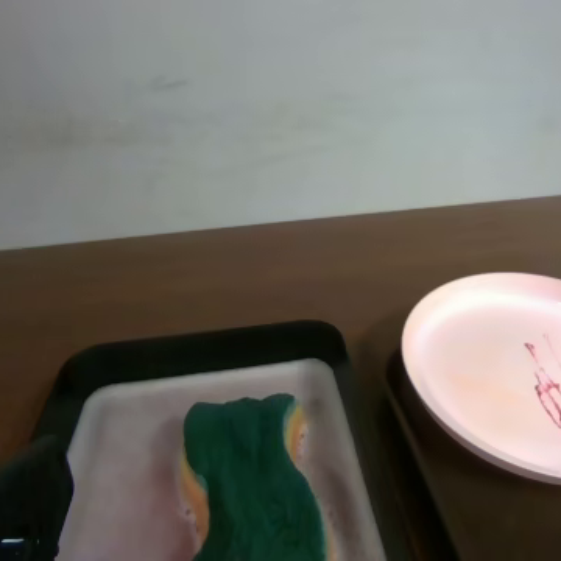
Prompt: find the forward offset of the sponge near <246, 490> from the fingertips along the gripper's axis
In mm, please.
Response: ~110 millimeters

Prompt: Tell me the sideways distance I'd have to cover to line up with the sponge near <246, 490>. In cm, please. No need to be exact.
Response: left 4 centimeters

